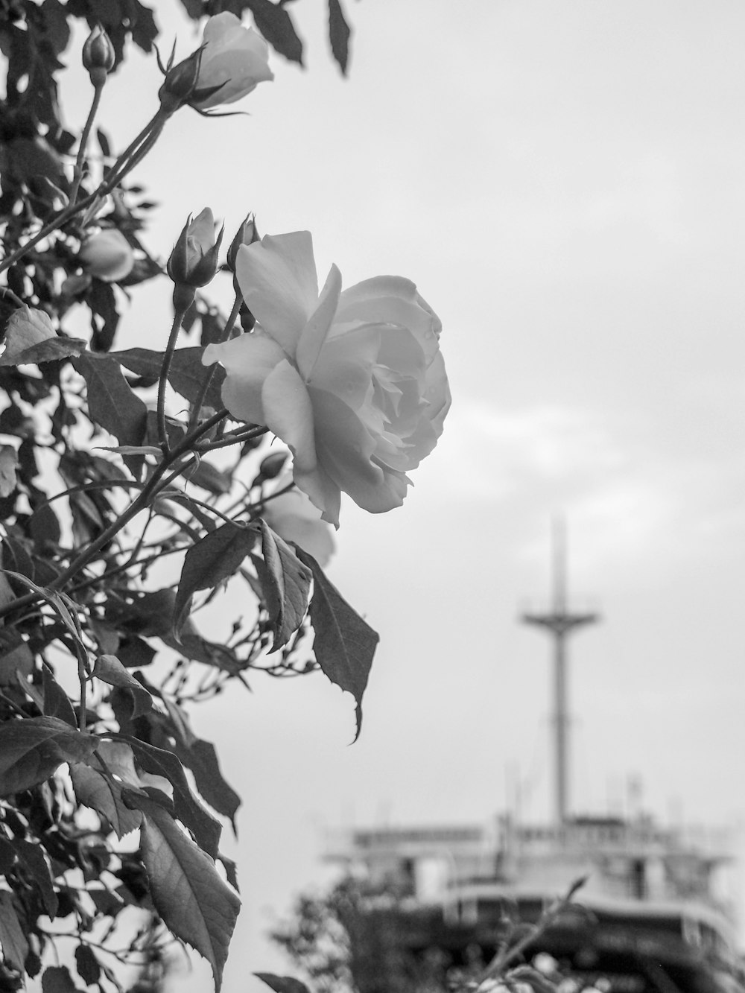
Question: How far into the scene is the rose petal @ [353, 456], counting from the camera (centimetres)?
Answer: 58.3

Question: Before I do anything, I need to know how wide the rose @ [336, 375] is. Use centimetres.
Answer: 8.7

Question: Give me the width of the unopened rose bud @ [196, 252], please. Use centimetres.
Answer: 1.4

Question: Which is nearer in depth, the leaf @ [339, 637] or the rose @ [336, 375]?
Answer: rose

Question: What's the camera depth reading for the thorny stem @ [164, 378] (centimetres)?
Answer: 59.9

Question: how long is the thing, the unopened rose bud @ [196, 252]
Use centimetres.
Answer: 2.5

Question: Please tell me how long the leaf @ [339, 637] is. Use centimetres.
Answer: 6.9

